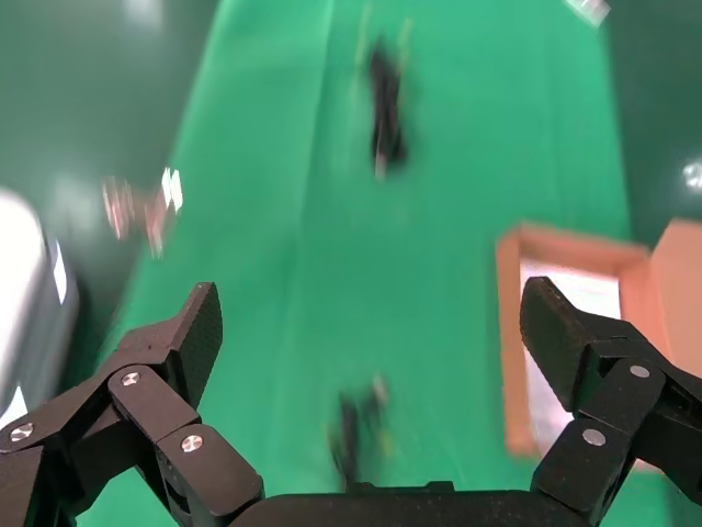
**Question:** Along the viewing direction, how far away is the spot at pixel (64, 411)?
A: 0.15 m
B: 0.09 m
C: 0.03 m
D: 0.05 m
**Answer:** B

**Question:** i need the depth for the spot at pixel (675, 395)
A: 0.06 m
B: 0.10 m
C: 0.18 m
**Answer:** B

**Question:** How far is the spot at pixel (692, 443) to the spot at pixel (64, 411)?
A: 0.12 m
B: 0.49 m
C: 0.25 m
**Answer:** A

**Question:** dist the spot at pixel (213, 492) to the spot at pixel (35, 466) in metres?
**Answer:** 0.03 m

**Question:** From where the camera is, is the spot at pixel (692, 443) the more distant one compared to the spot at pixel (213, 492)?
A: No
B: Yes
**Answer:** B

